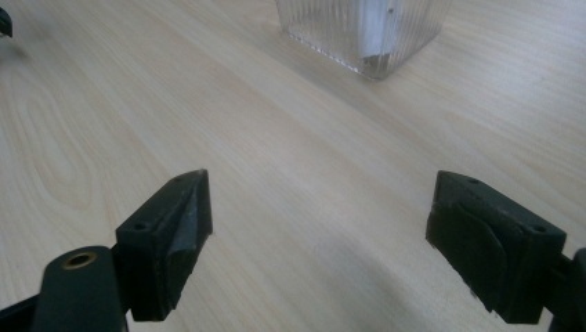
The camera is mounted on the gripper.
(1) What distance separates the point at (563,32) from the camera?
Solution: around 21.3 cm
(2) What distance separates the point at (261,262) from the camera?
Solution: around 14.8 cm
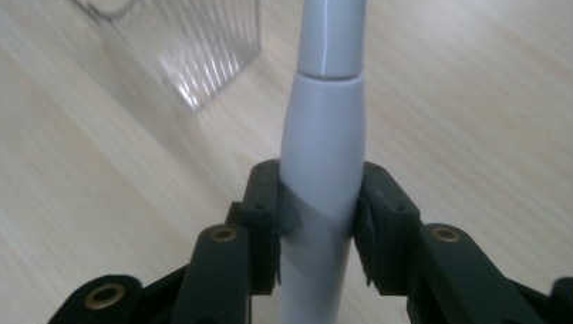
(3) What distance separates the point at (312,139) from the camera?
Solution: around 7.9 cm
(4) What distance separates the point at (484,81) from the camera?
Solution: around 23.3 cm
